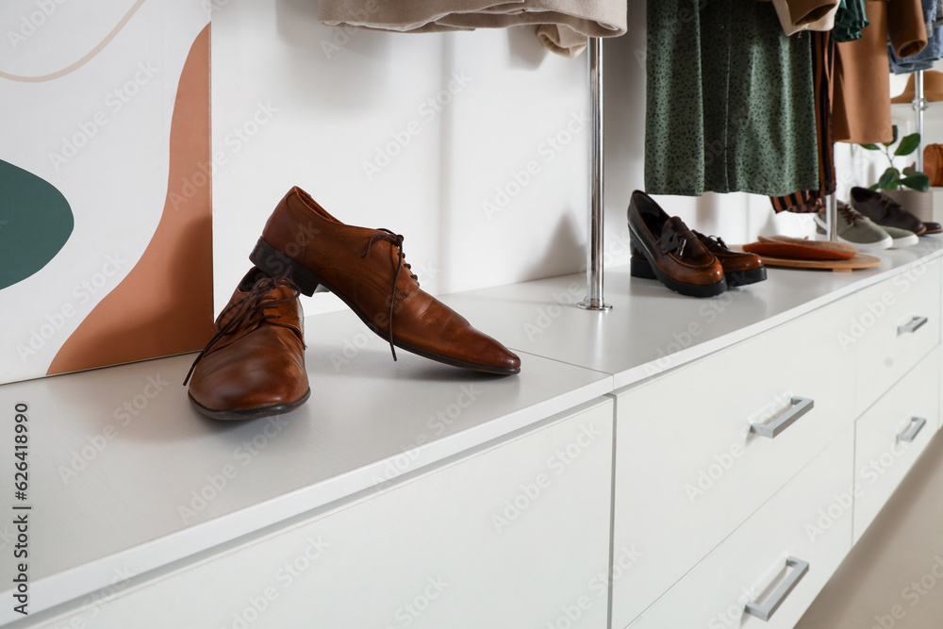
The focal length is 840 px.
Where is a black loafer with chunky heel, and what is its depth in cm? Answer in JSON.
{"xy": [670, 251], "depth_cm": 131.3}
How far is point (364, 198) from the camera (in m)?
1.203
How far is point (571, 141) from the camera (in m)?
1.526
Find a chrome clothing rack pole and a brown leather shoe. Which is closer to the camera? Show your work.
Chrome clothing rack pole: at (595, 182), depth ≈ 121.9 cm
Brown leather shoe: at (372, 285), depth ≈ 88.0 cm
Compare the depths: 88.0 < 121.9
Answer: brown leather shoe
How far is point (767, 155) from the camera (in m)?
1.565
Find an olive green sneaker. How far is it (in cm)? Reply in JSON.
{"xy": [856, 229], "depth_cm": 207.6}
